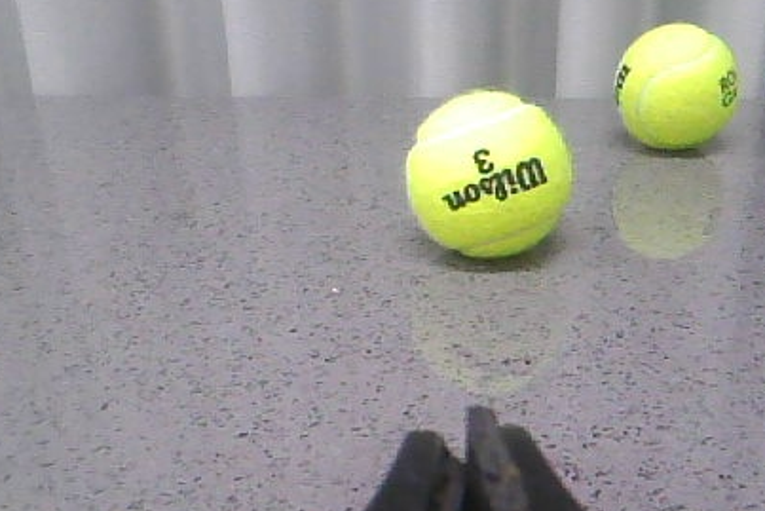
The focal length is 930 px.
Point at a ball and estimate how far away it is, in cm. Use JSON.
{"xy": [490, 173], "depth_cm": 35.7}
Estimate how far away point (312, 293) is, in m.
0.364
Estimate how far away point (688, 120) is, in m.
0.492
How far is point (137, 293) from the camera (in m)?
0.367
